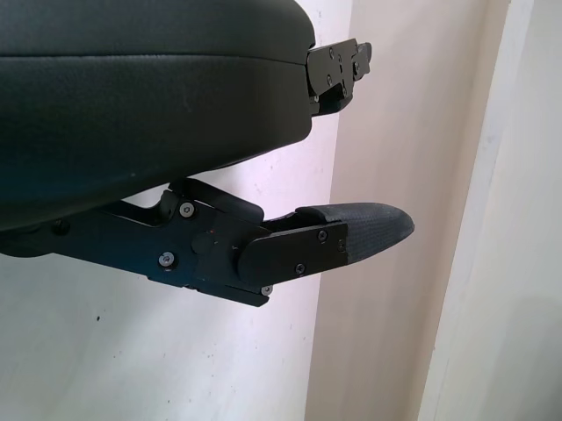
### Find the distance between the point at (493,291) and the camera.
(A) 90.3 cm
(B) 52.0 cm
(B)

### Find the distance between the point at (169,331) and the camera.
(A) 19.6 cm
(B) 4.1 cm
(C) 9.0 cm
(A)

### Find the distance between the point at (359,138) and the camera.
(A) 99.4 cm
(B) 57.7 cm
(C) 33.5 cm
(B)

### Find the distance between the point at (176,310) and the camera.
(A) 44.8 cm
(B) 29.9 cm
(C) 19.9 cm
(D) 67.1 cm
(C)

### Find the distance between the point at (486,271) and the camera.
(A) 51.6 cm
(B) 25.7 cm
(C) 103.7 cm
(A)

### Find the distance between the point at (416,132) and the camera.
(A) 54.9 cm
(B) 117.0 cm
(A)

